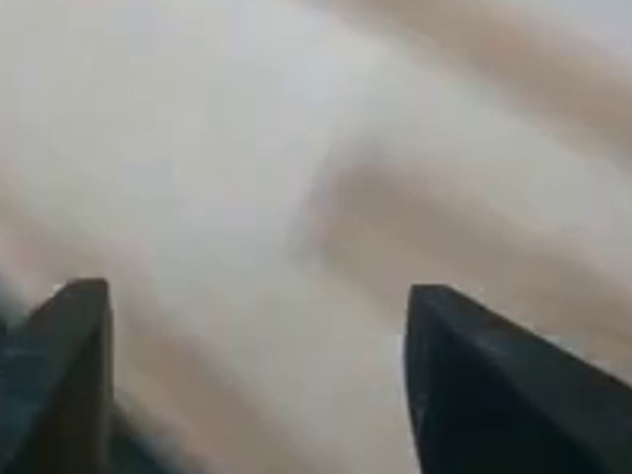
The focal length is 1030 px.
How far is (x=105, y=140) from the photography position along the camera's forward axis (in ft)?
0.71

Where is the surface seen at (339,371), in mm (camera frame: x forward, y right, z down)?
(190, 3, 24)

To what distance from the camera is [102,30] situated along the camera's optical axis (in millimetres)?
214

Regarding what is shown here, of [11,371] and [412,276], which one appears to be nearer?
[11,371]

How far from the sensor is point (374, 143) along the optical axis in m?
0.18

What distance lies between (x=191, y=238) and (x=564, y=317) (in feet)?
0.25

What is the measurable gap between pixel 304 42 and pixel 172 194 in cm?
4.5

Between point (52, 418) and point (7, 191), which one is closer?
point (52, 418)

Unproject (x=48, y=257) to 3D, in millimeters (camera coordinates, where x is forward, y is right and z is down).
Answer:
(231, -62, 5)

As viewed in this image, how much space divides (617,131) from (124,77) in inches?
4.06

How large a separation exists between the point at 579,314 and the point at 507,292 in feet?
0.04

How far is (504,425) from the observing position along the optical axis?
82mm

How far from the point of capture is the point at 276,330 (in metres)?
0.20

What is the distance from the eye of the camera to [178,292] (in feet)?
0.69

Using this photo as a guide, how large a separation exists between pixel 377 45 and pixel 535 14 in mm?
28

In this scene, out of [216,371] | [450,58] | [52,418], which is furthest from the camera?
[216,371]

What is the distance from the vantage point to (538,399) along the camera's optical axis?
0.08 m

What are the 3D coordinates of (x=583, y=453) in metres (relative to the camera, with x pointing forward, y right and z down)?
(0.071, 0.017, 0.014)

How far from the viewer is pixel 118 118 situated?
214mm

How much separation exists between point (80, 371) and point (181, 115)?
12.6 cm

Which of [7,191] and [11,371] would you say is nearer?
[11,371]

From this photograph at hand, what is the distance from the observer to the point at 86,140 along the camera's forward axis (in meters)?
0.22

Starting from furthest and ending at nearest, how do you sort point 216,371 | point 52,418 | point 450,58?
point 216,371
point 450,58
point 52,418
